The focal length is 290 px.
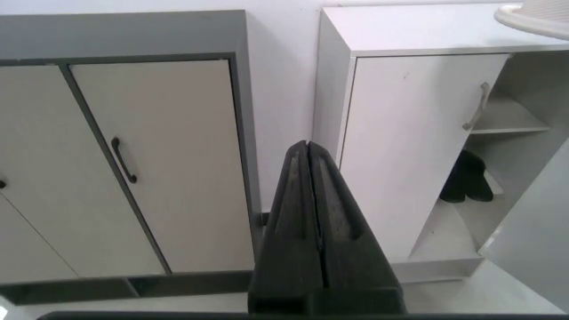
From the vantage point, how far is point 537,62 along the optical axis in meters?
0.734

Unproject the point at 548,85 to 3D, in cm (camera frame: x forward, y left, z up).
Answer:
(70.9, -64.8, 19.3)

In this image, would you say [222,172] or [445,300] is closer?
[222,172]

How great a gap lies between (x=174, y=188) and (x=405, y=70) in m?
0.528

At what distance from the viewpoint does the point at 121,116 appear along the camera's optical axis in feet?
1.721

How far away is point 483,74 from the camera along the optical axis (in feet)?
1.723

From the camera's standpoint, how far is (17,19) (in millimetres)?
615

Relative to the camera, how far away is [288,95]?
2.741 feet

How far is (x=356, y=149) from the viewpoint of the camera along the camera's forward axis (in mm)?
639

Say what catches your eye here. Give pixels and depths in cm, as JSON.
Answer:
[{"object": "shelf", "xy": [507, 116], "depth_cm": 73.4}]

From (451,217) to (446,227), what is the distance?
49 mm

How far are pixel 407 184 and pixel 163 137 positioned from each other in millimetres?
574

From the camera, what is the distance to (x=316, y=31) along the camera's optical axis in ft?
2.387

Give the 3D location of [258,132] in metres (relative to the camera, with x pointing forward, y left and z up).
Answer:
(0.909, 0.083, 0.101)

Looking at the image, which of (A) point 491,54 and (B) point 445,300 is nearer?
(A) point 491,54

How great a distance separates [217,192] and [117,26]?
40.1 centimetres

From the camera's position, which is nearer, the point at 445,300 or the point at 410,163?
the point at 410,163

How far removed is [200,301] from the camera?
969 millimetres
